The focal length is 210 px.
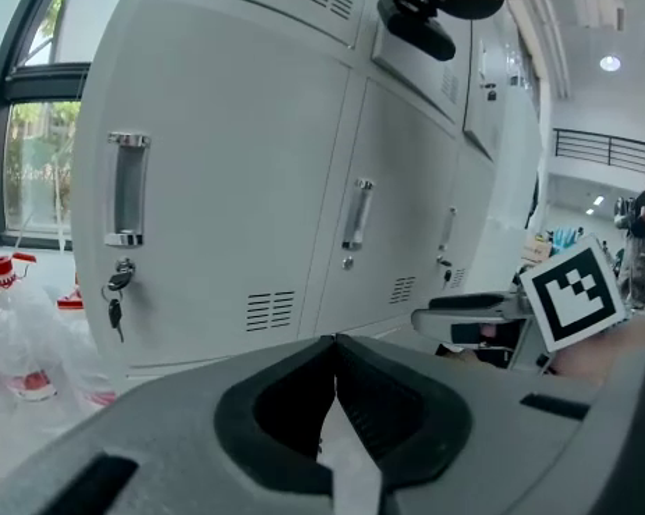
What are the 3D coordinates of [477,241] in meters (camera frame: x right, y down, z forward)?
(0.500, -0.041, 0.591)

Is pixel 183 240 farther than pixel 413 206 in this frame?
No

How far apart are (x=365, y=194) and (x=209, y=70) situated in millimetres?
250

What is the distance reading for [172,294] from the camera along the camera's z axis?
21.0 centimetres

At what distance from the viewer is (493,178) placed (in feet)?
1.754

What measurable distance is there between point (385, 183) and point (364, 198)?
0.048 metres

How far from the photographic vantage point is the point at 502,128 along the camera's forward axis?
482mm

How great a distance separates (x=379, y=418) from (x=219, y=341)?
0.253 m

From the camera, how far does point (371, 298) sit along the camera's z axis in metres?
0.395

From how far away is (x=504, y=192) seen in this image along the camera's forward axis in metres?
0.541

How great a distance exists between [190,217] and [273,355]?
17.4cm

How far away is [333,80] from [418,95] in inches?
6.99

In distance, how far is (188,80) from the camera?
139 millimetres

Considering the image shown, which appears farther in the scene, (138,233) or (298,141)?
(298,141)

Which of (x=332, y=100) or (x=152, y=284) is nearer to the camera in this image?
(x=152, y=284)

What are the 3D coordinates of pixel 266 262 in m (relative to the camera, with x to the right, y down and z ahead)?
(-0.069, 0.007, 0.259)

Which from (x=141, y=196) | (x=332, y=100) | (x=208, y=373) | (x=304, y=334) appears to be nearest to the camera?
(x=208, y=373)

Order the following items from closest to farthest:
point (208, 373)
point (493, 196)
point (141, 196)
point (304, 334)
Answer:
point (208, 373)
point (141, 196)
point (304, 334)
point (493, 196)

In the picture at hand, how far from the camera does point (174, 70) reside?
12.8 cm

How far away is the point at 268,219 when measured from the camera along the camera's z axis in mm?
239

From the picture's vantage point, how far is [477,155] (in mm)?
434

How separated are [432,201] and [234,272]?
1.263 feet

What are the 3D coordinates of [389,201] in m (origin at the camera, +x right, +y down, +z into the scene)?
(0.110, -0.092, 0.328)
